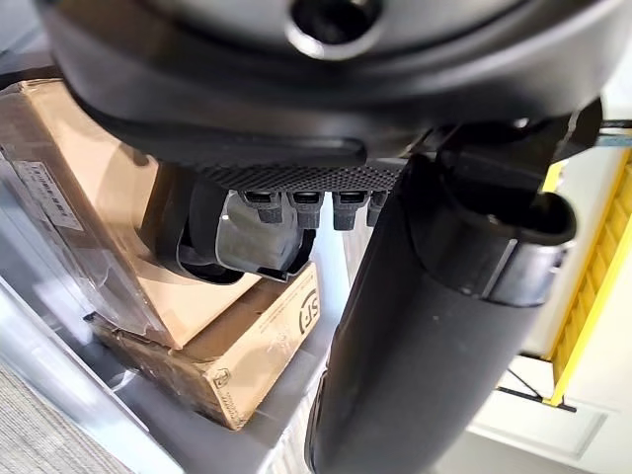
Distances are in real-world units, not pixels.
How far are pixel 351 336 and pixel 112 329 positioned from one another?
0.509 m

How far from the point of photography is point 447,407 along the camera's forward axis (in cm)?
6.8

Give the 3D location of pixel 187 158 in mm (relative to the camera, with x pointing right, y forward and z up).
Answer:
(-31, 65, 19)

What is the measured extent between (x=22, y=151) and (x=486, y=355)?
41.1cm

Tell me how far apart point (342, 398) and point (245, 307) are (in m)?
0.409

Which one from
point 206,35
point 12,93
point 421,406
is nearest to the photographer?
point 206,35

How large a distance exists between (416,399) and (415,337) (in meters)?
0.018

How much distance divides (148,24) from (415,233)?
53mm

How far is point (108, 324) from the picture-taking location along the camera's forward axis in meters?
0.451

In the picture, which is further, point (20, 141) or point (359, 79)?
point (20, 141)

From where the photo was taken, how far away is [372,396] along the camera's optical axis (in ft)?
0.240

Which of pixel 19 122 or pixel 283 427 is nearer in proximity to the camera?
pixel 19 122

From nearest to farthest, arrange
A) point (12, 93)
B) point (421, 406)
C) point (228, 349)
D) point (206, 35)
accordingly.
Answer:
point (206, 35) < point (421, 406) < point (12, 93) < point (228, 349)

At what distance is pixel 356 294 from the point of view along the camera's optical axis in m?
0.072

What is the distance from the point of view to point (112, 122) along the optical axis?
0.057 m

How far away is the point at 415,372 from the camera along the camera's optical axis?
67mm

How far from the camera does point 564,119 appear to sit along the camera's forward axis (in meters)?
0.052

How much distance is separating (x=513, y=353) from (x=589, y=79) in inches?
2.00

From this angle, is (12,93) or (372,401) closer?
(372,401)

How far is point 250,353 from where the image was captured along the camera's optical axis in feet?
1.460

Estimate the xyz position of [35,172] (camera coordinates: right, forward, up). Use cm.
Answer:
(-29.1, 29.3, 7.5)

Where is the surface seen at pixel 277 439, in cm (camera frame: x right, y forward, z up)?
(-7.9, 45.8, -29.2)

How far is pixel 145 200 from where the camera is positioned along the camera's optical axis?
312mm
